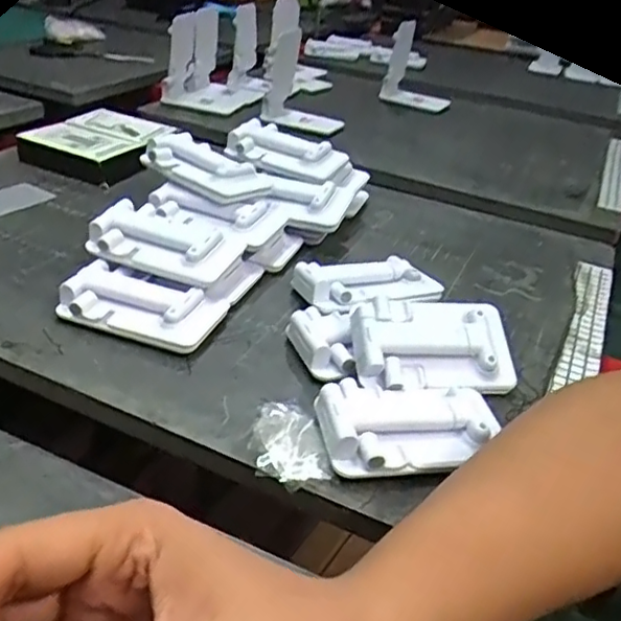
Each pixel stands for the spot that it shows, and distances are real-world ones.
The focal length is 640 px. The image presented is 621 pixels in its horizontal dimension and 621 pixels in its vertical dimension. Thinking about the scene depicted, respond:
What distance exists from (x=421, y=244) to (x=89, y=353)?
0.327 m

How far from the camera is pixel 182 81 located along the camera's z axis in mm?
953

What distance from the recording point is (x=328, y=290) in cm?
48.2

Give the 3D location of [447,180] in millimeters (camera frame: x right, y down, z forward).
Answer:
(177, -168, 830)

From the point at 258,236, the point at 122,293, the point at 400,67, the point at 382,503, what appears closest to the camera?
the point at 382,503

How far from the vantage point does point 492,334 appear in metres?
0.431

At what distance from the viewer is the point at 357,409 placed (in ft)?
1.217

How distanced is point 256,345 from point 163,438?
0.336 feet

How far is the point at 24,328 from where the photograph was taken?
0.441 m

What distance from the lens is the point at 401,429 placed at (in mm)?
363

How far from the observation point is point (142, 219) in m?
0.511

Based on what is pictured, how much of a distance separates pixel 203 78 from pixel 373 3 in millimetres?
1386

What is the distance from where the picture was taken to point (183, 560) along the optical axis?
194 millimetres

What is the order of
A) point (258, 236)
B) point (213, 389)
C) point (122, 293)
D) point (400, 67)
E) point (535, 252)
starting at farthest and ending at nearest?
point (400, 67) → point (535, 252) → point (258, 236) → point (122, 293) → point (213, 389)

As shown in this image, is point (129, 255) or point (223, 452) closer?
point (223, 452)

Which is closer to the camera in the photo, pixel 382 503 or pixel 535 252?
pixel 382 503

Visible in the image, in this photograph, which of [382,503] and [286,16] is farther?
[286,16]

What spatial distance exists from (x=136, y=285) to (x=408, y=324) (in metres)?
0.195

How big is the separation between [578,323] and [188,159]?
0.352 m

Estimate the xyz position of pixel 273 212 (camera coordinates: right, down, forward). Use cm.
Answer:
(-3.2, -8.5, 56.1)

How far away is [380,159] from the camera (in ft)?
3.126

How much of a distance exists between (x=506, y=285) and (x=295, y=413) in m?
0.267

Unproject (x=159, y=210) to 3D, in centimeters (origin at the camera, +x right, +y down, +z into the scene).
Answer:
(-12.4, -8.2, 53.0)
